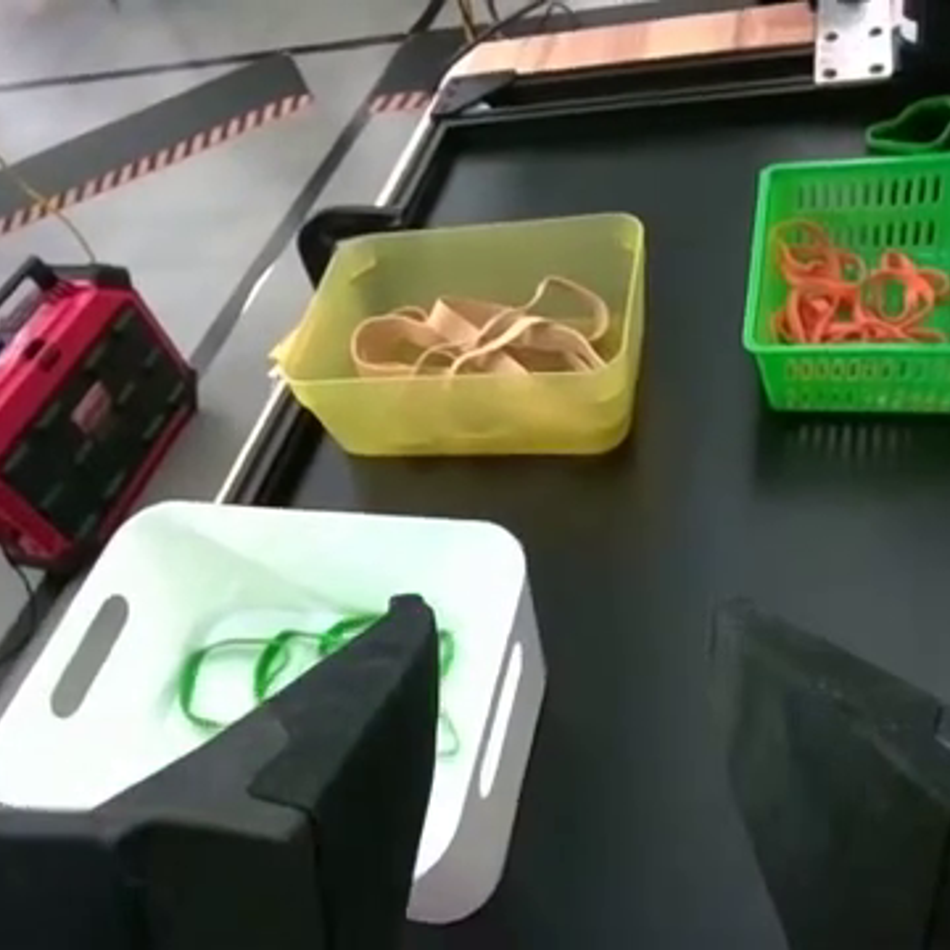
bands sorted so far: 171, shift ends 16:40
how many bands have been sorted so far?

171 bands

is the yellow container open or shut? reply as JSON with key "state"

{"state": "open"}

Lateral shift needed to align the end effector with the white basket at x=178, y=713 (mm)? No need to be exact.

left by 162

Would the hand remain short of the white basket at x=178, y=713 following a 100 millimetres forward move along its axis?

yes

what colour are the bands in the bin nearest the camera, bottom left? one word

Green

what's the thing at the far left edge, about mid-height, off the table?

It's a boxy red and black device with a handle on top.

